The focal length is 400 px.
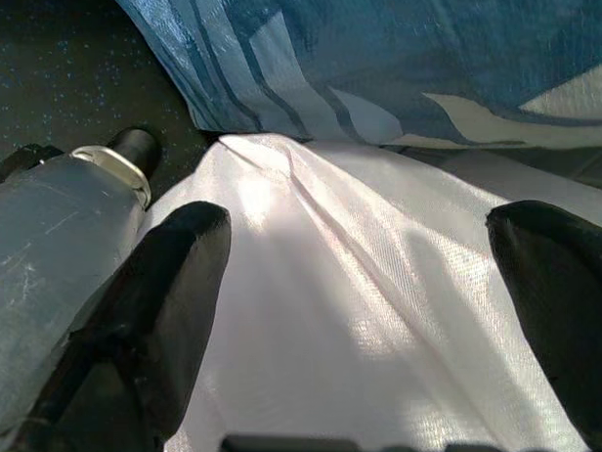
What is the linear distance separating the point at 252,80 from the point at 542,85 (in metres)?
0.17

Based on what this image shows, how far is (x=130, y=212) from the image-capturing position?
228mm

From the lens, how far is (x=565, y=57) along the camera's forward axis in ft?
0.40

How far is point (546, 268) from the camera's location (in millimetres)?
81

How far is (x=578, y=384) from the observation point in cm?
7.3

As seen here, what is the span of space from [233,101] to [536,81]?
0.712 ft

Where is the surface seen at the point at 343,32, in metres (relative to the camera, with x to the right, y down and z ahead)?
(0.018, -0.083, 0.168)

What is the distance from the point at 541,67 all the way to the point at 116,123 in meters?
0.52

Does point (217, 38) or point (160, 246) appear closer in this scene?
point (160, 246)

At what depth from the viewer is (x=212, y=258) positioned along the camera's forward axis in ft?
0.28

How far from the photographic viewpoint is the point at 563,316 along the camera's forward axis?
0.251 feet

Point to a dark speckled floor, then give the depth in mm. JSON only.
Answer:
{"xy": [77, 81], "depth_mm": 499}

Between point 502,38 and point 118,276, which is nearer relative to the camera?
point 118,276

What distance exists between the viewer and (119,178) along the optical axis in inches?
10.99

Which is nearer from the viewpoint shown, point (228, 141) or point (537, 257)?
point (537, 257)

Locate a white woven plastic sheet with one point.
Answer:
[379, 317]

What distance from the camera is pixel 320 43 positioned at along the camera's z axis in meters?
0.18

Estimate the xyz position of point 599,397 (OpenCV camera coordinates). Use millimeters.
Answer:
(52, 30, 69)

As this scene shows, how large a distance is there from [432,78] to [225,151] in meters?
0.17
